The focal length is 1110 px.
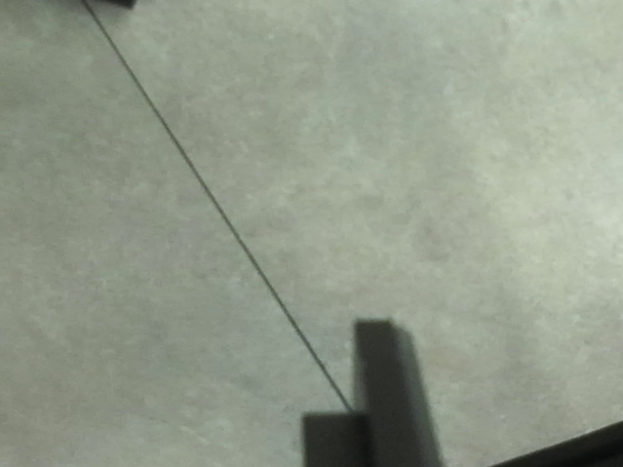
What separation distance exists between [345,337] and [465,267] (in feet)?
0.12

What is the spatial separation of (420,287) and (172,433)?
8.2cm

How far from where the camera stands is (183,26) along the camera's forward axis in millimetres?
250

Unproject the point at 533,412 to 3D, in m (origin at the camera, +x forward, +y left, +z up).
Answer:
(0.311, -0.063, -0.051)

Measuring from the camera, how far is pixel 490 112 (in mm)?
264

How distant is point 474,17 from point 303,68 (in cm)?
4.0

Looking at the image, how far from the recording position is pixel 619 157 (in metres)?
0.27

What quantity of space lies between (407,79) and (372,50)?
0.01 metres

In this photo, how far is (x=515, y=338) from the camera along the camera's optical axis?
0.30m

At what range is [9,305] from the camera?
284 millimetres

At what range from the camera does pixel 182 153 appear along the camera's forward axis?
265 mm

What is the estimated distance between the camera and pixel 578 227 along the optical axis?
281 millimetres

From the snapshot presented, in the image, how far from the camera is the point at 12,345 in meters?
0.29

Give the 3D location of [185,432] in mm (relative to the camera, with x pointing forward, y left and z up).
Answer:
(309, 36, -56)

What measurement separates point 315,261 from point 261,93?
4.7cm

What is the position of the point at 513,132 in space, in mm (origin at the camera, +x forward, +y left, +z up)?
(267, -48, 24)

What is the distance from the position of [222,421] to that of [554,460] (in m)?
0.10

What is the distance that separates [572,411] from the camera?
0.31 m
